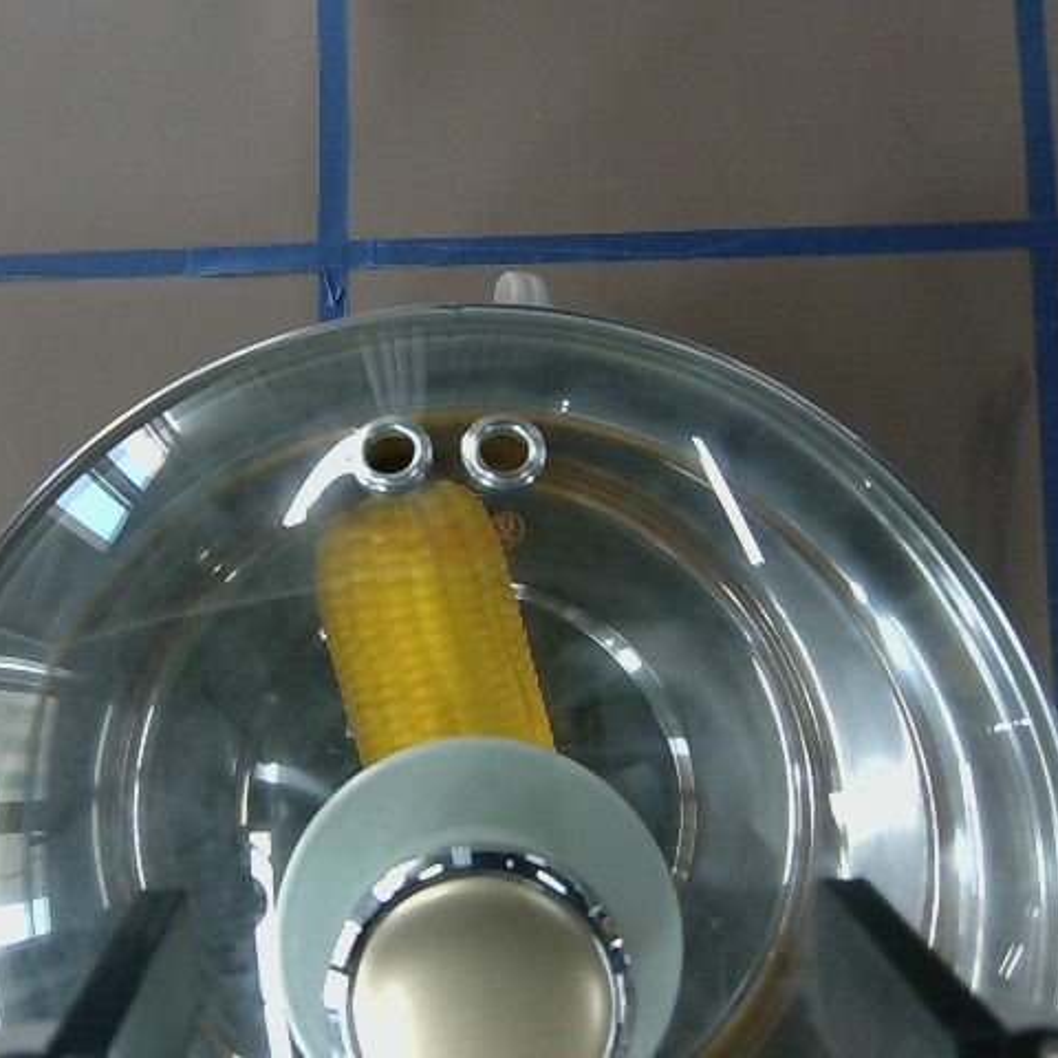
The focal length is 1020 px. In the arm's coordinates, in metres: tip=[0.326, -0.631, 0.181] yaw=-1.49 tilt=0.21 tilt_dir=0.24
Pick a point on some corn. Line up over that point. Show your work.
Corn: at (428, 649)
Going straight down, the gripper lands at: (494, 905)
Offset right in the image: about -0.012 m
Offset up in the image: about 0.039 m
Image right, in the arm's axes = (cos(yaw), sin(yaw)) = (cos(-1.49), sin(-1.49)) = (0.081, -0.997)
Image up, in the arm's axes = (-sin(yaw), cos(yaw)) = (0.997, 0.081)
Move = offset right * image right + offset up * image up = -0.012 * (0.081, -0.997) + 0.039 * (0.997, 0.081) = (0.038, 0.015) m
Target = tip + move = (0.326, -0.631) + (0.038, 0.015) = (0.364, -0.616) m
Distance to move = sqrt(0.038^2 + 0.015^2) = 0.041 m
Lined up to begin with (within 0.02 m)? 0.041 >= 0.02, so no
